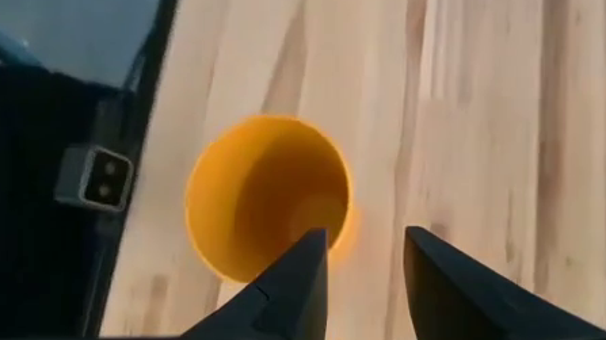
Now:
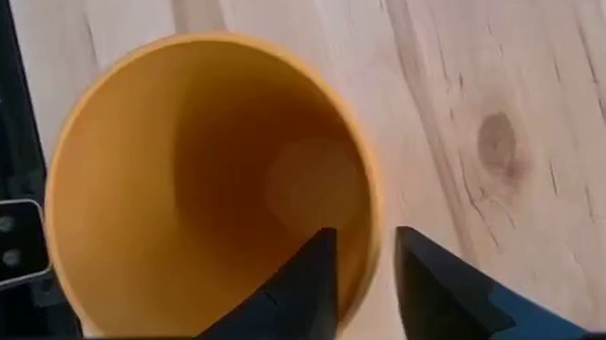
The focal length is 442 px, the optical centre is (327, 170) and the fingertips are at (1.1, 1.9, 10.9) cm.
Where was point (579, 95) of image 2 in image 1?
[496, 230]
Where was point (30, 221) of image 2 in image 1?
[121, 172]
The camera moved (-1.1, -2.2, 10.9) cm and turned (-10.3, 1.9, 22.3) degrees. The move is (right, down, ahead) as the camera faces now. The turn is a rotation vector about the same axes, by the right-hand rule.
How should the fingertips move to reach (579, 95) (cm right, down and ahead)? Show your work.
In image 1: (496, 230)
Lens distortion: small
Corrected for the turn = (496, 230) rotated by (10.3, -1.9, -22.3) degrees = (475, 87)
Disparity in x = 475 - 579 = -104 px
Pixels from centre = 475 - 327 = 148 px
Depth = (focal length * move right - pixels from centre * move ahead) / disparity = (442 * (-1.1) - 148 * 10.9) / (-104) = (-486.2 - 1613.2) / (-104) = -2099.4 / (-104) = 20.2 cm
Right of the camera = (x - centre x) * depth / focal length = (579 - 327) * 20.2 / 442 = 11.5 cm
Down from the camera = (y - centre y) * depth / focal length = (95 - 170) * 20.2 / 442 = -3.4 cm
Offset = (right, down, depth) - fingertips = (11.5, -3.4, 20.2) - (1.1, 1.9, 10.9) = (10.4, -5.3, 9.3) cm
Is that point where the fingertips would close? no
